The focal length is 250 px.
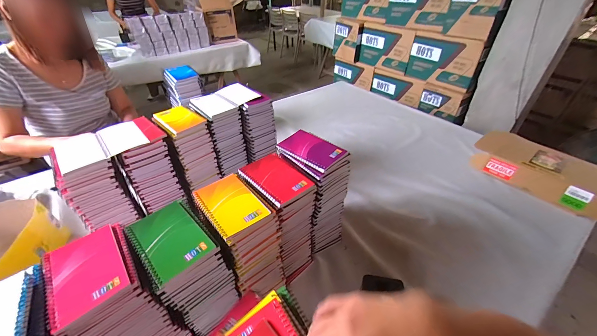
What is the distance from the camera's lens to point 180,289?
353 mm

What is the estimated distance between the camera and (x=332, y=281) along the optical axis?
0.579m

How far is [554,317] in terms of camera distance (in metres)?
1.219

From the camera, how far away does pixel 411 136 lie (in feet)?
3.772

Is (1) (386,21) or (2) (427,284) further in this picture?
(1) (386,21)

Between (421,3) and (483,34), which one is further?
(421,3)

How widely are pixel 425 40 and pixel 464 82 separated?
35.6 cm

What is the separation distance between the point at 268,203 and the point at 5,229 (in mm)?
723

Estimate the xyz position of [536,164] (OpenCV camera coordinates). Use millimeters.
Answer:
(715, -11, 762)

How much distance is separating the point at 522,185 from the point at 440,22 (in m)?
1.135

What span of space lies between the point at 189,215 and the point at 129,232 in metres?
0.086

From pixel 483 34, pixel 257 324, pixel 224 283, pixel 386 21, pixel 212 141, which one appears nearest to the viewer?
pixel 257 324

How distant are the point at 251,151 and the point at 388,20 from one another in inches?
59.41

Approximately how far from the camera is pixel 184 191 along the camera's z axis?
2.171 ft

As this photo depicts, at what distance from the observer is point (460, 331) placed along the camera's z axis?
248 mm

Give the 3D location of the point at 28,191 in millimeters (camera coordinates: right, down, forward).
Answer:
(-864, 74, 809)

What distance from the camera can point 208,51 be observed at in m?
2.125

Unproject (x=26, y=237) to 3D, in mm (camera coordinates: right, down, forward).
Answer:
(-577, 148, 538)

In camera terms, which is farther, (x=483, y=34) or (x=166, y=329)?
(x=483, y=34)

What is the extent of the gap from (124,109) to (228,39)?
146.7 centimetres

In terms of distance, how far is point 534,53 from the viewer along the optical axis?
123.5 cm

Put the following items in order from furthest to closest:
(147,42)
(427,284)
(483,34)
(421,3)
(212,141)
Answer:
(147,42), (421,3), (483,34), (212,141), (427,284)

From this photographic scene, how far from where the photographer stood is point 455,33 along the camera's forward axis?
141.6cm
